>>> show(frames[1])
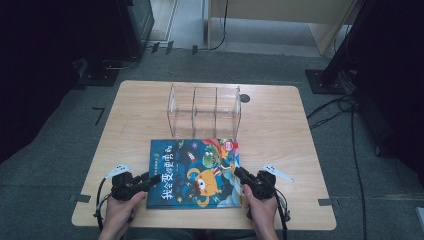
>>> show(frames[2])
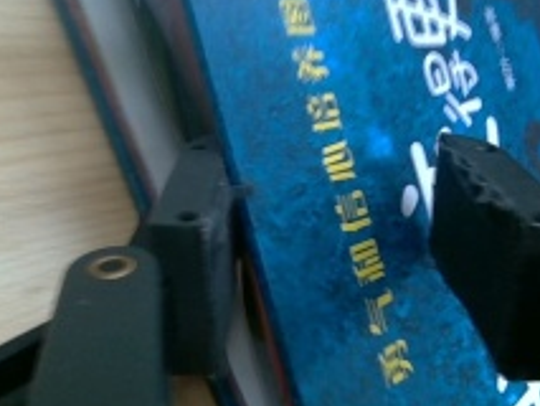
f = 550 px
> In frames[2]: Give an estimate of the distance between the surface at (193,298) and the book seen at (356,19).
Approximately 0.071m.
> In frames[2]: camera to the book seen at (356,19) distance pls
Approximately 0.114m.
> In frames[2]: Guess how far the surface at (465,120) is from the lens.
Approximately 0.132m.
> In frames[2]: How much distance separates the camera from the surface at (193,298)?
Approximately 0.076m.
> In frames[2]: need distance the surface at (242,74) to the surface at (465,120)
Approximately 0.064m.
